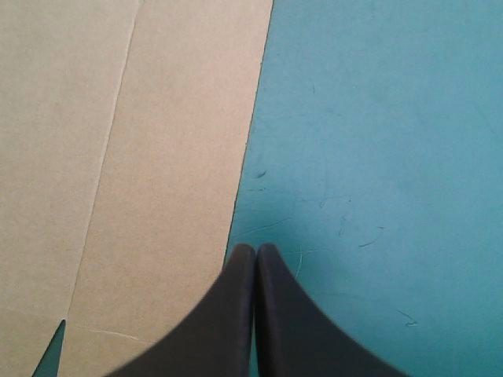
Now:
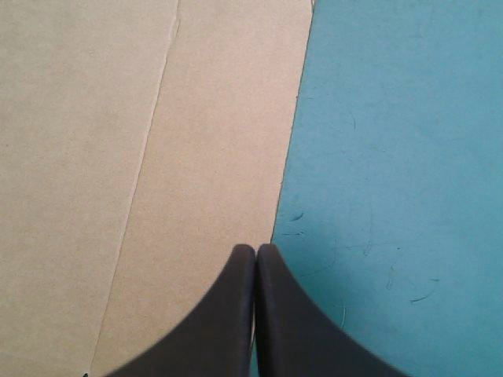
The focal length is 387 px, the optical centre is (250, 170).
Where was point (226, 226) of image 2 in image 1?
[195, 183]
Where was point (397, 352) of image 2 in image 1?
[346, 290]
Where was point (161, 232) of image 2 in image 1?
[133, 190]
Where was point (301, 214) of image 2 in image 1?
[264, 172]
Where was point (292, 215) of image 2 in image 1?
[256, 173]
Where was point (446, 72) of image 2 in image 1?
[396, 42]
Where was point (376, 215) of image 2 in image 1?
[330, 172]
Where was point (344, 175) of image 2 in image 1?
[303, 136]
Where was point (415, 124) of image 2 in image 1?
[367, 90]
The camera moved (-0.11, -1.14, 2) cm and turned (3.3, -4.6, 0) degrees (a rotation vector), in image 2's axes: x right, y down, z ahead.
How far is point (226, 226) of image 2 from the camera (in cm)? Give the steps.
Same point in image 1: (195, 183)
Lens distortion: small
With the camera's turn undone = (195, 183) rotated by (-3.3, 4.6, 0) degrees = (226, 205)
Parallax in y = 205 - 226 = -21 px
Pixels from centre = 205 - 170 = 35 px
Depth = (focal length × move down - pixels from centre × move ahead) / parallax = (387 × (-1.14) - 35 × 2) / (-21) = (-441.18 - 70) / (-21) = -511.18 / (-21) = 24.3 cm
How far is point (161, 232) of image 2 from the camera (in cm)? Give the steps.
Same point in image 1: (133, 190)
Lens distortion: small
With the camera's turn undone = (133, 190) rotated by (-3.3, 4.6, 0) degrees = (166, 212)
Parallax in y = 212 - 232 = -20 px
Pixels from centre = 212 - 170 = 42 px
Depth = (focal length × move down - pixels from centre × move ahead) / parallax = (387 × (-1.14) - 42 × 2) / (-20) = (-441.18 - 84) / (-20) = -525.18 / (-20) = 26.3 cm
